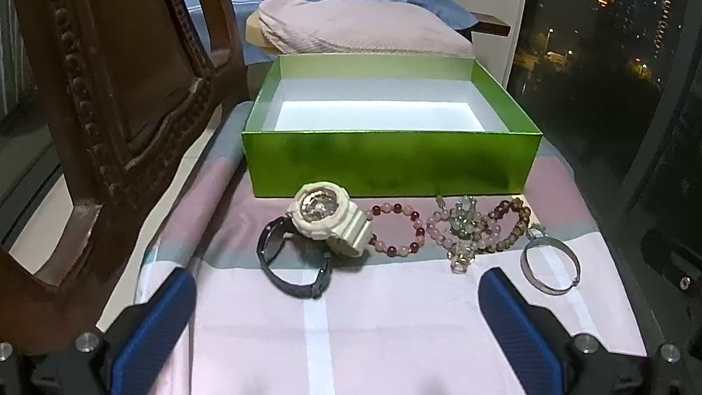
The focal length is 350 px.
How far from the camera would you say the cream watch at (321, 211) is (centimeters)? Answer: From where the picture was taken, the cream watch at (321, 211) is about 23.8 cm away.
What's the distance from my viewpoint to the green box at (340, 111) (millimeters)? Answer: The green box at (340, 111) appears at a camera distance of 455 mm.
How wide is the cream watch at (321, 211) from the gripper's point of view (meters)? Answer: In reality, the cream watch at (321, 211) is 0.038 m wide.
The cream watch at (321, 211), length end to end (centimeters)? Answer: Lengthwise, the cream watch at (321, 211) comes in at around 6.0 cm.
